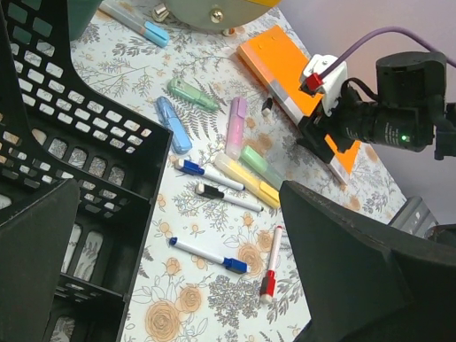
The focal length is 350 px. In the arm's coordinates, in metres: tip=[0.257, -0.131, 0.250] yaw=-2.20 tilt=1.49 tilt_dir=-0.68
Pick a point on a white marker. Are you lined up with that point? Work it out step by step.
White marker: pixel (183, 166)
Going straight down, the gripper lands at: (48, 287)
Offset right in the image ≈ 0.132 m
Offset up in the image ≈ 0.162 m
Image right, in the arm's axes = (cos(yaw), sin(yaw)) = (cos(-2.20), sin(-2.20)) = (-0.589, -0.808)
Image up, in the arm's axes = (-sin(yaw), cos(yaw)) = (0.808, -0.589)
Move = offset right · image right + offset up · image up = 0.132 · (-0.589, -0.808) + 0.162 · (0.808, -0.589) = (0.053, -0.202) m
New position = tip + move = (0.257, -0.131) + (0.053, -0.202) = (0.310, -0.333) m
Distance to move = √(0.053² + (-0.202)²) = 0.209 m
Lined up (within 0.02 m)? 0.209 ≥ 0.02, so no
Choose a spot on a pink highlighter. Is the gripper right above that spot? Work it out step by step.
Pink highlighter: pixel (238, 108)
Going straight down, the gripper lands at: (48, 287)
Offset right in the image ≈ 0.227 m
Offset up in the image ≈ 0.293 m
Image right, in the arm's axes = (cos(yaw), sin(yaw)) = (cos(-2.20), sin(-2.20)) = (-0.589, -0.808)
Image up, in the arm's axes = (-sin(yaw), cos(yaw)) = (0.808, -0.589)
Move = offset right · image right + offset up · image up = 0.227 · (-0.589, -0.808) + 0.293 · (0.808, -0.589) = (0.103, -0.356) m
New position = tip + move = (0.257, -0.131) + (0.103, -0.356) = (0.360, -0.487) m
Distance to move = √(0.103² + (-0.356)²) = 0.371 m
Lined up (within 0.02 m)? 0.371 ≥ 0.02, so no
